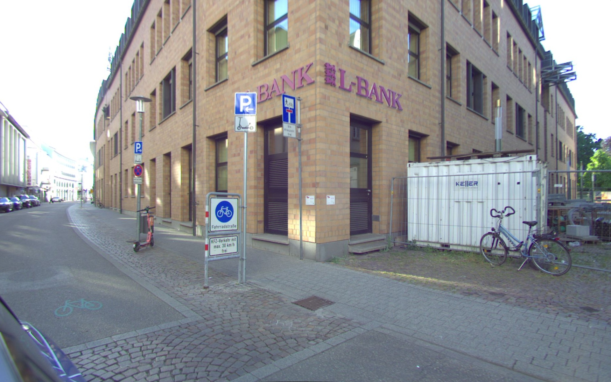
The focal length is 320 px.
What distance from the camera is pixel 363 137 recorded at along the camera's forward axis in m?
9.51

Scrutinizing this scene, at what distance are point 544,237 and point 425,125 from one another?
18.6 ft

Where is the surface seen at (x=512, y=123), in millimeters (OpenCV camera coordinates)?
(13062, -3999, 19617)

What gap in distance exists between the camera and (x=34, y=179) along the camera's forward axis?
67.8 metres

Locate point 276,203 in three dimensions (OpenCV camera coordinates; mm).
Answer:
(-686, 363, 9007)

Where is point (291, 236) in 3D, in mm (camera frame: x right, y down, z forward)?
(-252, 1223, 8523)

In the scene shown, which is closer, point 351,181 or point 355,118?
point 351,181

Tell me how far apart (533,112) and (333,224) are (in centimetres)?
2517

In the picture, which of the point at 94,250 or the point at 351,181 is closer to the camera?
the point at 351,181

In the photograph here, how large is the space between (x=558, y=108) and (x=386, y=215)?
36.9 metres

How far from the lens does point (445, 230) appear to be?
27.4ft

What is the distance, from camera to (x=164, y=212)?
635 inches

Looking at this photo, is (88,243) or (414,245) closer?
(414,245)

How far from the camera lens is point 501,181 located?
7.48 metres

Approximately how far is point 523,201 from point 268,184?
6363mm

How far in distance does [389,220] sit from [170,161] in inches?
471

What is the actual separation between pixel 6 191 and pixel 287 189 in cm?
5731

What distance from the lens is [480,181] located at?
7780mm

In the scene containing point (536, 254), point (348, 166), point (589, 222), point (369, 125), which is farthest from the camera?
point (589, 222)

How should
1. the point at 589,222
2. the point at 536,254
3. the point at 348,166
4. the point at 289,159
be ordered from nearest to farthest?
1. the point at 536,254
2. the point at 348,166
3. the point at 289,159
4. the point at 589,222

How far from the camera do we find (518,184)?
7.25 m

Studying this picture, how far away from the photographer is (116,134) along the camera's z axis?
2973 cm

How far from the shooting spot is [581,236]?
31.4 feet
